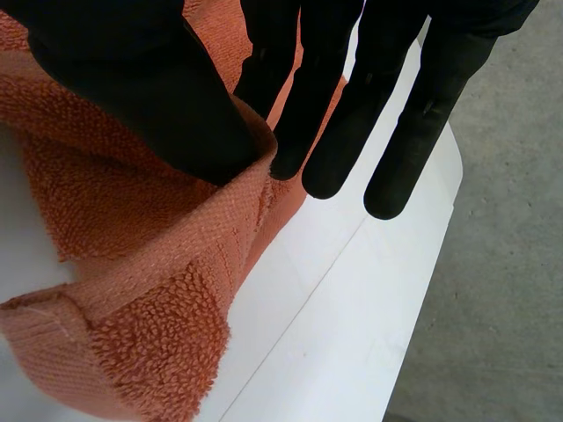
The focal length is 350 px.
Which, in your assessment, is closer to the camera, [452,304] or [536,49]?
[536,49]

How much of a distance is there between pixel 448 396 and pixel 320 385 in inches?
38.30

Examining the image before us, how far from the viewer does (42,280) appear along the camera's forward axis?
13.0 centimetres

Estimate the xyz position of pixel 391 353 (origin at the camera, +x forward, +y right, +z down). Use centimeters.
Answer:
(30.0, 9.9, 12.7)

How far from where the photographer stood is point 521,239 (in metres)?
0.67

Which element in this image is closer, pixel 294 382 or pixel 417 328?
pixel 294 382

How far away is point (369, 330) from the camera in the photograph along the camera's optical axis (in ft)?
0.92

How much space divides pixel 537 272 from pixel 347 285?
62.4cm

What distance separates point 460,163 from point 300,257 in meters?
0.53

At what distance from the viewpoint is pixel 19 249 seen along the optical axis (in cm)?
12.6

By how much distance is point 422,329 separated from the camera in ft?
2.98

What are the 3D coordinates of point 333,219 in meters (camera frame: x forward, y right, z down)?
(0.278, 0.044, 0.009)

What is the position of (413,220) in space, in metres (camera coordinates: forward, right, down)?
(0.396, 0.155, 0.014)

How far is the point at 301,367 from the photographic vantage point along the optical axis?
8.58 inches

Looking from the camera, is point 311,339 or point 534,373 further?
point 534,373

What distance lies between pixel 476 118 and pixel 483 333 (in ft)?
1.71

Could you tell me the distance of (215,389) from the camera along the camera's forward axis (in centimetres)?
17.2

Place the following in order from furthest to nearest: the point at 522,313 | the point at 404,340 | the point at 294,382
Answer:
the point at 522,313 > the point at 404,340 > the point at 294,382

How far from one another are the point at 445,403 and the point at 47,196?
1.18 meters

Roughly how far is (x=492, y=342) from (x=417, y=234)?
62.0 centimetres

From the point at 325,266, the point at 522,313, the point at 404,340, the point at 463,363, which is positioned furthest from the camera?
the point at 463,363

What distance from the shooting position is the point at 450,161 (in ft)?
1.91

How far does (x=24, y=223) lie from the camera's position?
0.13 metres
